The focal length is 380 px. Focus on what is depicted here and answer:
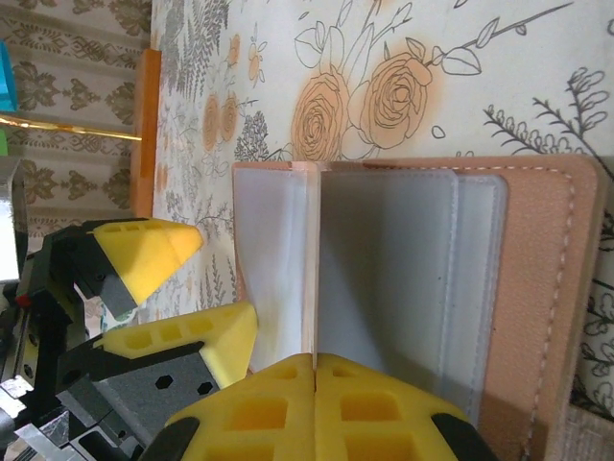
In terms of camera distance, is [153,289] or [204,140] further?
[204,140]

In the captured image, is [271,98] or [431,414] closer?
[431,414]

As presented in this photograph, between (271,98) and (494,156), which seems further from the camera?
(271,98)

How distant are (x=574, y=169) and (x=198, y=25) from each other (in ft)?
1.030

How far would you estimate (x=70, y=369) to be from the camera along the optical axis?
0.128 metres

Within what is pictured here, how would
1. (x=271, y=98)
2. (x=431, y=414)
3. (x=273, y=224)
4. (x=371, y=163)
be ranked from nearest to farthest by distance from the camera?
1. (x=431, y=414)
2. (x=371, y=163)
3. (x=273, y=224)
4. (x=271, y=98)

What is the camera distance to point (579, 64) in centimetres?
6.5

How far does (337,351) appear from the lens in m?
0.108

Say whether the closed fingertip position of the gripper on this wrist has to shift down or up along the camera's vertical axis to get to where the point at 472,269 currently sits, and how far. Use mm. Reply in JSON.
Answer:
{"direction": "up", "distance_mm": 28}

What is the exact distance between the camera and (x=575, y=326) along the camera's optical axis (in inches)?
2.42

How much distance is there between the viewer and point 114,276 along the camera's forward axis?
234 mm

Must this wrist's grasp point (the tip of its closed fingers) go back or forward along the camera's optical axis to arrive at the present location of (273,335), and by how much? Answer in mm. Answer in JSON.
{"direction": "forward", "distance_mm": 66}

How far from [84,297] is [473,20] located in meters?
0.247

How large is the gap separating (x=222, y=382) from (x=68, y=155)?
0.593 meters

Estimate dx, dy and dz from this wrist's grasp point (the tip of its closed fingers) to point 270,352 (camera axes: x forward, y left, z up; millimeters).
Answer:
(70, 19, -18)

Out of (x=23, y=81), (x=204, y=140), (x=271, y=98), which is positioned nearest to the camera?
(x=271, y=98)

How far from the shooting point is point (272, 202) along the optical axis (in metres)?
0.153

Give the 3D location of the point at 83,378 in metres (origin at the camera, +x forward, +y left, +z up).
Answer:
(0.124, 0.076, -0.050)

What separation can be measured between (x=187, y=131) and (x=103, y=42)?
40.4cm

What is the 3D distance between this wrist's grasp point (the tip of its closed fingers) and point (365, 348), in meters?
0.018

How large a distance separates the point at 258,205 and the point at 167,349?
0.225 feet

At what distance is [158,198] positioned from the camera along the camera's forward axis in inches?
17.67

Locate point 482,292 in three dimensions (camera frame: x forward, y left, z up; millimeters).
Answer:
(74, -34, -12)

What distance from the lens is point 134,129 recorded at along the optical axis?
533 mm

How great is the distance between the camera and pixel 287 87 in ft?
0.532

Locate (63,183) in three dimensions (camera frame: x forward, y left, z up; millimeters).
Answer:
(594, 394, 74)
